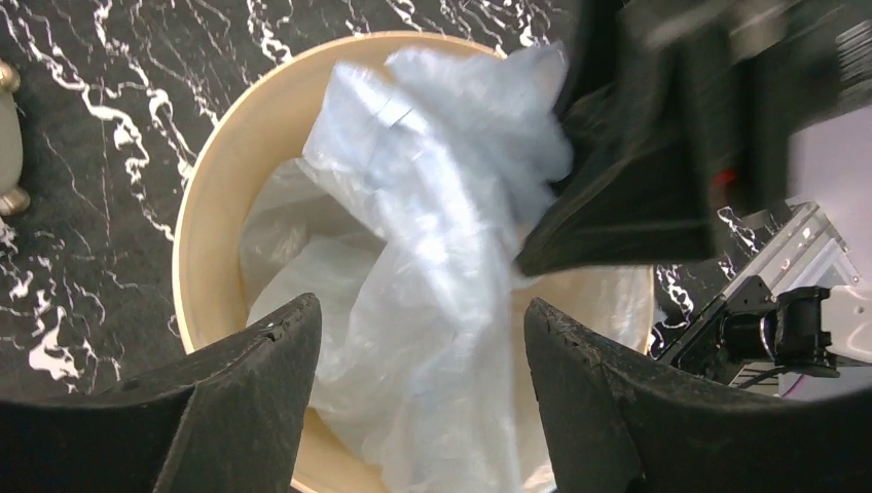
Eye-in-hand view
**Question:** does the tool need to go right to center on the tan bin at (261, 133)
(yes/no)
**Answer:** No

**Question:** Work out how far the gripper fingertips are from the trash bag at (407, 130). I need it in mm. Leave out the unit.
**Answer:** 70

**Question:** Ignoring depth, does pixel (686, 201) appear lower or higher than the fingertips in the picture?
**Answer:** Higher

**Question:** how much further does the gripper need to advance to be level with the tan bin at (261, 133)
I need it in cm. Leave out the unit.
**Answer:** 10

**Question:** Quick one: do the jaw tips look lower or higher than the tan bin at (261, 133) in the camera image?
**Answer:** Lower

